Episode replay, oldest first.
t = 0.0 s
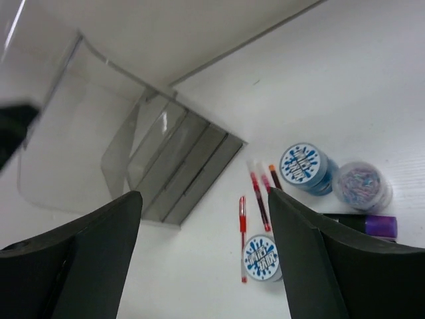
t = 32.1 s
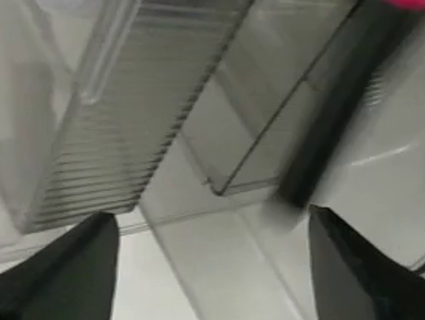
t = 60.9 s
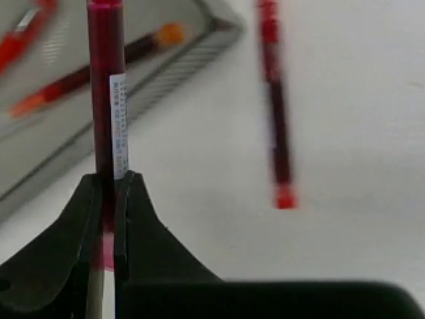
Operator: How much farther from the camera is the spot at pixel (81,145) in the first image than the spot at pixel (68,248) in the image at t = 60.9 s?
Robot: 45.7 centimeters
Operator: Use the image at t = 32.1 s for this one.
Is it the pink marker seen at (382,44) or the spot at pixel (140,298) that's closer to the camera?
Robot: The pink marker seen at (382,44)
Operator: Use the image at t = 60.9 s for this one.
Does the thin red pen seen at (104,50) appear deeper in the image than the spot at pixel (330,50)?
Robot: Nope
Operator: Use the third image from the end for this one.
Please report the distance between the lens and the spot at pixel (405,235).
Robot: 31.8 centimeters
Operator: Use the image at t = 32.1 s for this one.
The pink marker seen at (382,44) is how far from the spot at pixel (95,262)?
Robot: 11.9 centimeters
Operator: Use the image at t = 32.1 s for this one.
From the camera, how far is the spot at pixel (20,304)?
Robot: 8.9 centimeters
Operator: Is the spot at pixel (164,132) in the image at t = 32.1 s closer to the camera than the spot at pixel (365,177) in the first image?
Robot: Yep
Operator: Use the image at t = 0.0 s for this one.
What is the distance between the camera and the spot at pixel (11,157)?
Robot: 13.2 centimeters
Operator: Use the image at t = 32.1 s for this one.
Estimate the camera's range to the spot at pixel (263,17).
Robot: 34.1 centimeters
